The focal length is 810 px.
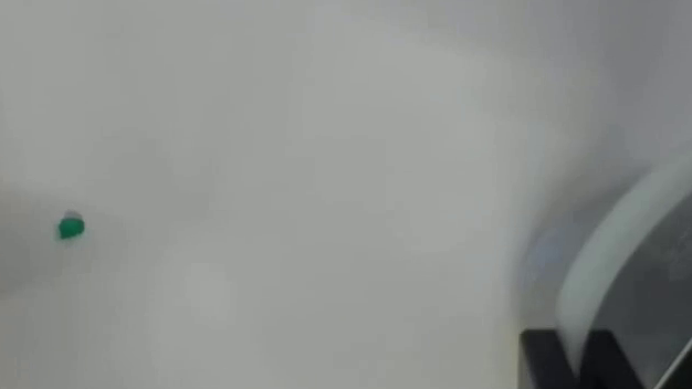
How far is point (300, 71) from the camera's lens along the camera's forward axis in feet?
0.837

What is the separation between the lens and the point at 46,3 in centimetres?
25.6

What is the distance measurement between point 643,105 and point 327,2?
10.3cm

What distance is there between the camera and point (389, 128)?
0.839ft

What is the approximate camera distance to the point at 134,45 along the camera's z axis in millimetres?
256

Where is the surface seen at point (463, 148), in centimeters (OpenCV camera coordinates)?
(3.7, -1.4, 25.6)

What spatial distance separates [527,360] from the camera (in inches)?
5.96

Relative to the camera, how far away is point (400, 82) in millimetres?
254

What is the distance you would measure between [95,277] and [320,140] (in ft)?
0.275

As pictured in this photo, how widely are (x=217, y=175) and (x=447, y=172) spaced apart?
0.072 metres

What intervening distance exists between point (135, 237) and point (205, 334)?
3.8 centimetres

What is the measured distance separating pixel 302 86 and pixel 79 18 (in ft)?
0.223

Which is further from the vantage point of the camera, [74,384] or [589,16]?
[74,384]

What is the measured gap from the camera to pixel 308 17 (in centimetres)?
25.3

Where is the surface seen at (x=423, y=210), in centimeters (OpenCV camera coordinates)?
(2.5, 0.5, 25.8)

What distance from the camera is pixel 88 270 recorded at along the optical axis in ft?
0.870

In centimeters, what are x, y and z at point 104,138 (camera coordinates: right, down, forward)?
(-7.3, -1.6, 26.0)

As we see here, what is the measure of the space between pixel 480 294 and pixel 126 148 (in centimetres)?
12.0

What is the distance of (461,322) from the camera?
262 millimetres
